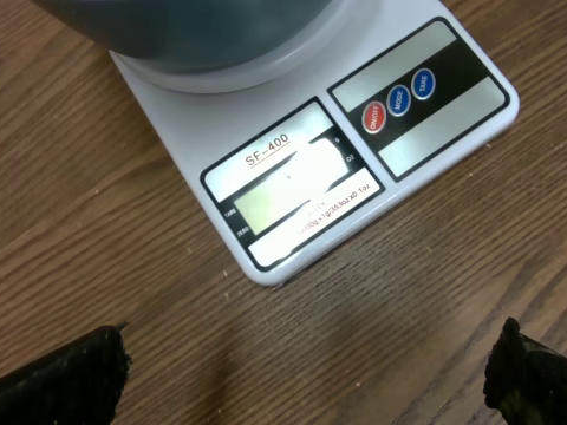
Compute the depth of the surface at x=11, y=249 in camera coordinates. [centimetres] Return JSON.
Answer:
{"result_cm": 21.8}
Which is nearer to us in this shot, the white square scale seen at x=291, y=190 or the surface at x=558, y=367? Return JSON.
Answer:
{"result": "surface at x=558, y=367"}
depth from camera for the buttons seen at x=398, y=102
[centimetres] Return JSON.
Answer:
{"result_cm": 17.7}
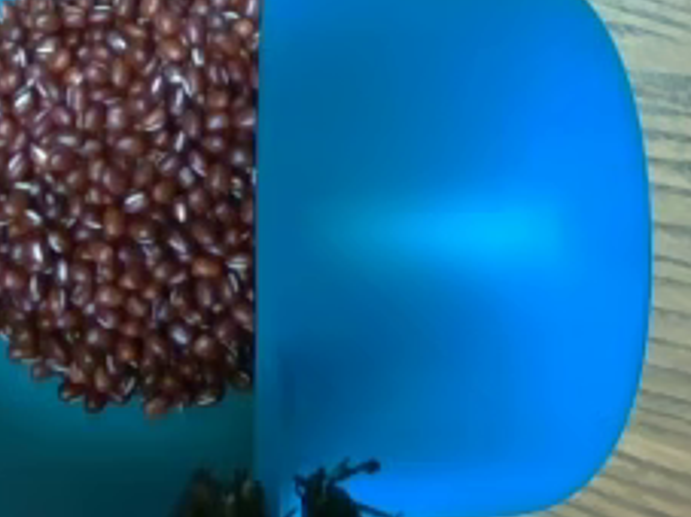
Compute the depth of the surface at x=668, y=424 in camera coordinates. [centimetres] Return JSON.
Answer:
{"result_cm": 31.2}
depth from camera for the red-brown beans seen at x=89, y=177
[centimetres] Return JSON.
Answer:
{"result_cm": 24.3}
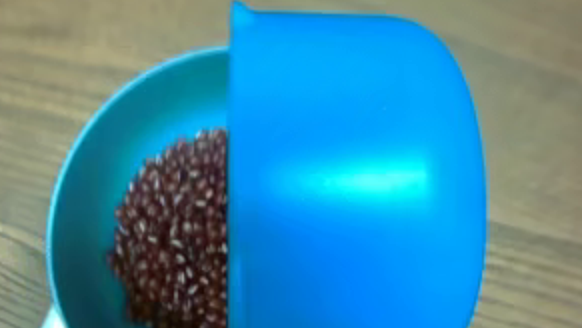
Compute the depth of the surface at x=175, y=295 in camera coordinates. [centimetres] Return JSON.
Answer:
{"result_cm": 30.9}
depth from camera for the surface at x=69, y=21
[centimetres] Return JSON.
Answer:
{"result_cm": 37.9}
